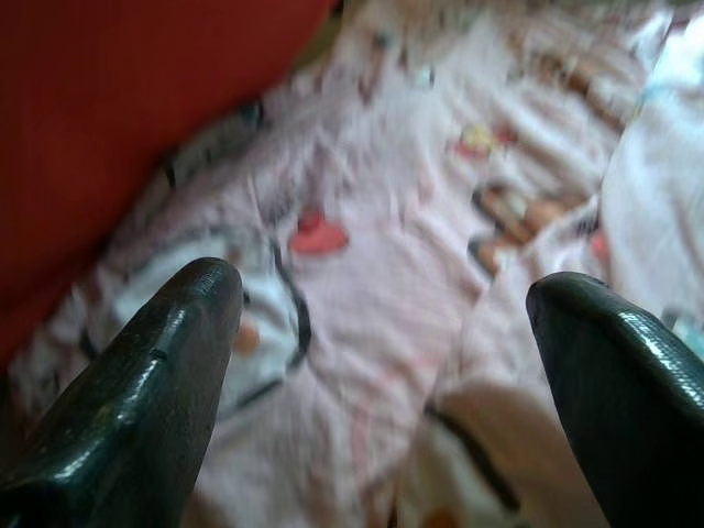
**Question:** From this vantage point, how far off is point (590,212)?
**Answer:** 0.430 meters.

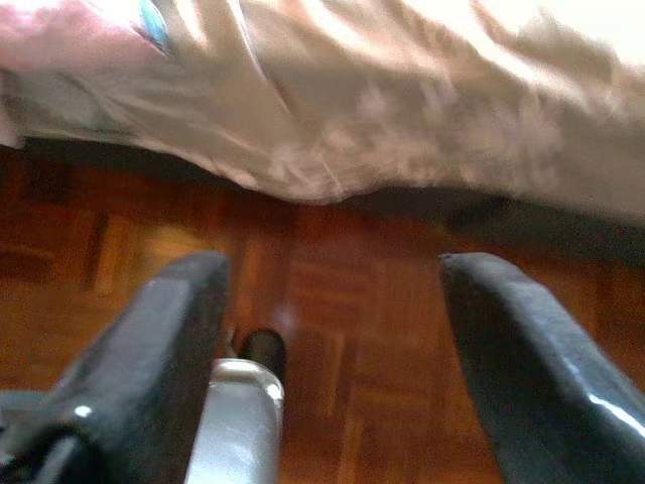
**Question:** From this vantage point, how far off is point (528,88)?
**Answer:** 0.290 meters.

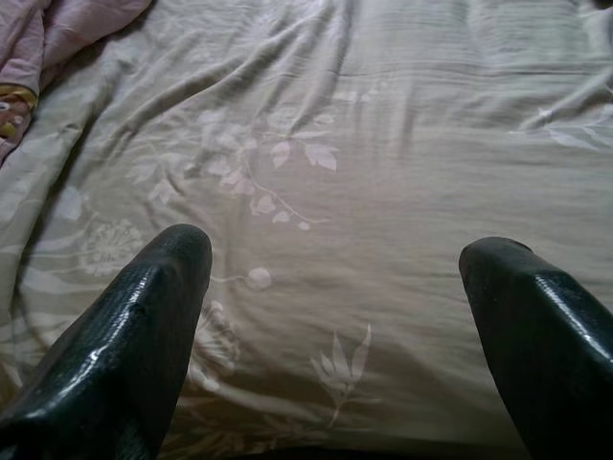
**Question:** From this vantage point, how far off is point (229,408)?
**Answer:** 0.301 meters.

